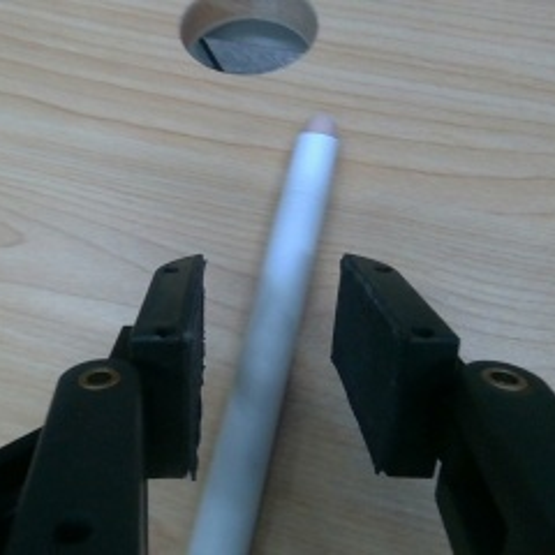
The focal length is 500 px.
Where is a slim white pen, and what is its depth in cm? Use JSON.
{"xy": [243, 445], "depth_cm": 11.1}
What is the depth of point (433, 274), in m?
0.14
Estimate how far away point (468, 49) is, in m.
0.17
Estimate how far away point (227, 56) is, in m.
0.18
